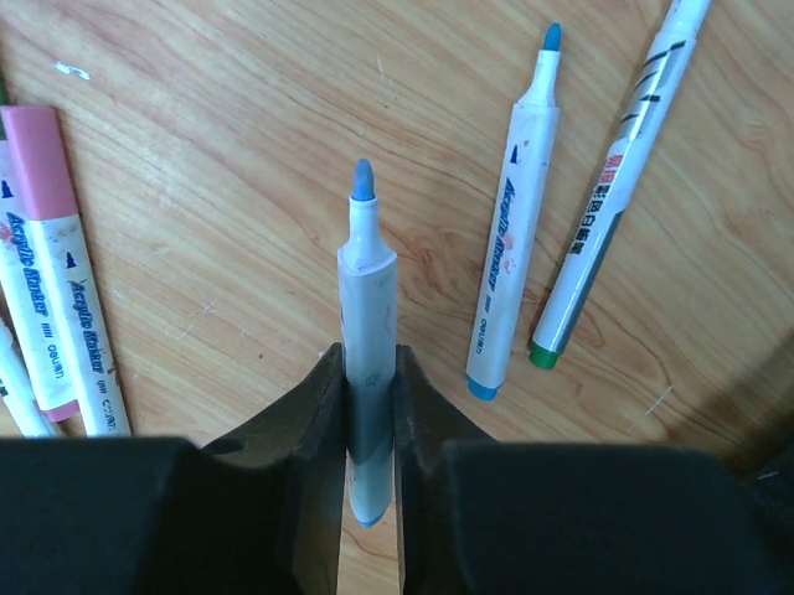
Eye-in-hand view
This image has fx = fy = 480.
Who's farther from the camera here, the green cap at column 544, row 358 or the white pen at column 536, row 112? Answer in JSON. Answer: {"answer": "green cap"}
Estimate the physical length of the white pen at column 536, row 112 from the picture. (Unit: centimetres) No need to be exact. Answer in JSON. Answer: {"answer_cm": 11}
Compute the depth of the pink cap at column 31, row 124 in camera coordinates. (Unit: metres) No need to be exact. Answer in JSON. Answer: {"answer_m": 0.13}
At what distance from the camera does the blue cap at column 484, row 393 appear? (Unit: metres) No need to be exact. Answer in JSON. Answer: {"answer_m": 0.16}
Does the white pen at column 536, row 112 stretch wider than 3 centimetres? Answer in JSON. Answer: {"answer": false}
